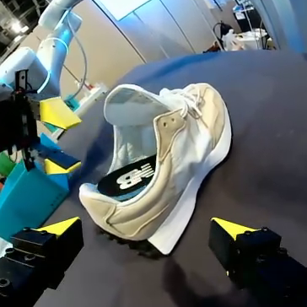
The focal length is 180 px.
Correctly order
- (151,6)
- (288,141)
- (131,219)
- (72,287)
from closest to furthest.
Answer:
(131,219) → (288,141) → (72,287) → (151,6)

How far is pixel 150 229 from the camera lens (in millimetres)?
179

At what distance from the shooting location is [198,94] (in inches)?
9.21

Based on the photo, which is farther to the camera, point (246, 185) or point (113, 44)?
point (113, 44)

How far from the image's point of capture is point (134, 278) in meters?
0.19

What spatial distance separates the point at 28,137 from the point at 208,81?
0.40 metres

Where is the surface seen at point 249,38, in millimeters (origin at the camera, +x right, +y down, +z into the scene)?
(1233, -1444, 1657)

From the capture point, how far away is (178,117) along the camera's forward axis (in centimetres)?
18.5

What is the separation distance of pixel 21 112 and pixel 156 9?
2.54m

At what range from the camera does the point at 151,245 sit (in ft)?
0.65

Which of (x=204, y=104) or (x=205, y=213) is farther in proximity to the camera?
(x=204, y=104)

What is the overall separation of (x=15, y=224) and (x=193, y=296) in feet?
1.69

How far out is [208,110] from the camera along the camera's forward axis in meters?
0.22

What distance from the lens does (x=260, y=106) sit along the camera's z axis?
25.8 centimetres

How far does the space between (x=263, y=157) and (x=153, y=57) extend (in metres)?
2.35

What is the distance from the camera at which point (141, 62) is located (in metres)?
2.12

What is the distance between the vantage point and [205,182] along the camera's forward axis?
23.5cm

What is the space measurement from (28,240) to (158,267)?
178mm

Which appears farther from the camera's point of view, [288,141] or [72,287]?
[72,287]

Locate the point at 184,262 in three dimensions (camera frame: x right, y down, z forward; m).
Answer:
(0.037, 0.126, 0.176)

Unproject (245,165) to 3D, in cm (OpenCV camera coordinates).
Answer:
(12.1, 1.6, 21.4)

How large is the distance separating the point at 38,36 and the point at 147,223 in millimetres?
2471

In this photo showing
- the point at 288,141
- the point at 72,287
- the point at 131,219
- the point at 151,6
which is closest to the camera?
the point at 131,219
